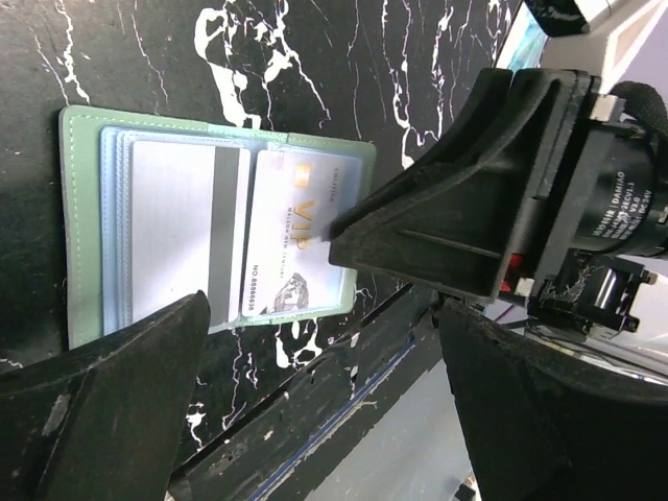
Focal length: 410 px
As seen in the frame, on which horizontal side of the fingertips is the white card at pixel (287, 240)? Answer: left
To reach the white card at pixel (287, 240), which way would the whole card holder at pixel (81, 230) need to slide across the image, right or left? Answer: right
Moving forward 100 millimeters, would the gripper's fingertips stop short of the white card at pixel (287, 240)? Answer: no
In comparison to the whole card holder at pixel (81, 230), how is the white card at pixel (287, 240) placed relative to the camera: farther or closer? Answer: farther
